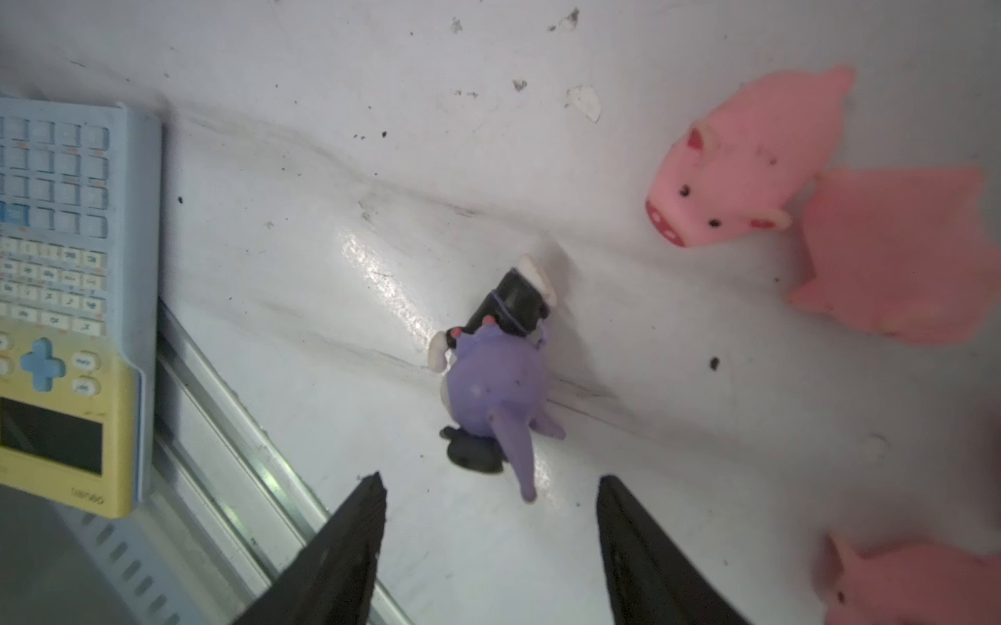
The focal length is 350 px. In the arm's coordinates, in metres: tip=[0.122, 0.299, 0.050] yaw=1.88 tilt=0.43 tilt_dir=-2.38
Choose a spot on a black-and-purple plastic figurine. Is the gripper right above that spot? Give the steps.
Black-and-purple plastic figurine: at (495, 385)
Spot straight below the gripper: (503, 429)
Gap right in the image ≈ 0.003 m
Gap up in the image ≈ 0.028 m
Image right, in the arm's axes = (cos(yaw), sin(yaw)) = (cos(1.88), sin(1.88)) = (-0.304, 0.953)
Image up, in the arm's axes = (-sin(yaw), cos(yaw)) = (-0.953, -0.304)
Move = gap right × image right + gap up × image up = 0.003 × (-0.304, 0.953) + 0.028 × (-0.953, -0.304) = (-0.028, -0.006) m
Target = tip + move = (0.122, 0.299) + (-0.028, -0.006) = (0.094, 0.293) m
Distance to move = √((-0.028)² + (-0.006)²) = 0.029 m
Lined up (within 0.02 m)? 0.029 ≥ 0.02, so no
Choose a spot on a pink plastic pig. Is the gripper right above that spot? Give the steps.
Pink plastic pig: at (748, 154)
Spot straight below the gripper: (503, 429)
Gap right in the image ≈ 0.066 m
Gap up in the image ≈ 0.084 m
Image right, in the arm's axes = (cos(yaw), sin(yaw)) = (cos(1.88), sin(1.88)) = (-0.304, 0.953)
Image up, in the arm's axes = (-sin(yaw), cos(yaw)) = (-0.953, -0.304)
Move = gap right × image right + gap up × image up = 0.066 × (-0.304, 0.953) + 0.084 × (-0.953, -0.304) = (-0.100, 0.037) m
Target = tip + move = (0.122, 0.299) + (-0.100, 0.037) = (0.022, 0.336) m
Distance to move = √((-0.100)² + 0.037²) = 0.107 m
Lined up (within 0.02 m)? 0.107 ≥ 0.02, so no
